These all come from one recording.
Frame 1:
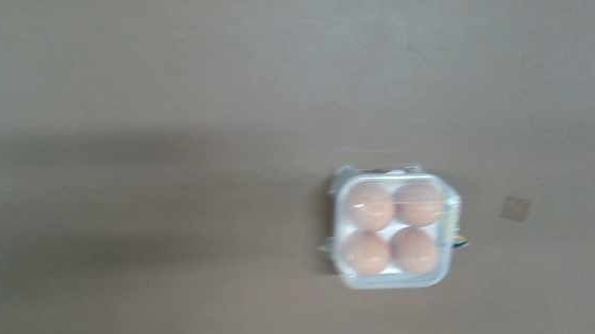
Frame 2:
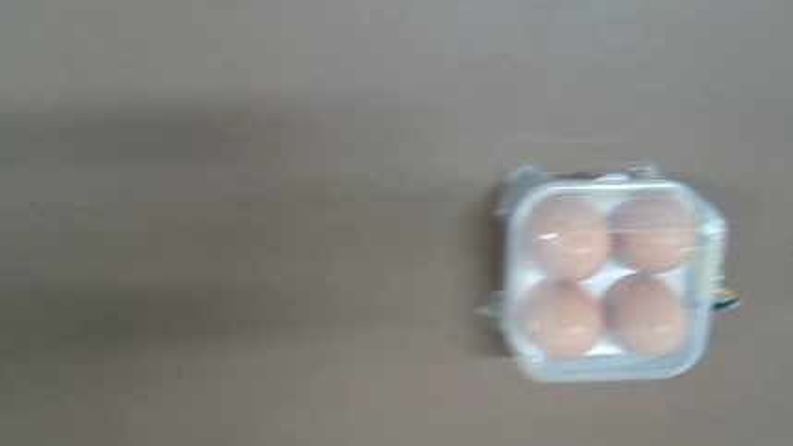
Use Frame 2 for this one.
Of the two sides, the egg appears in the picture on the right.
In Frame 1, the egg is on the right.
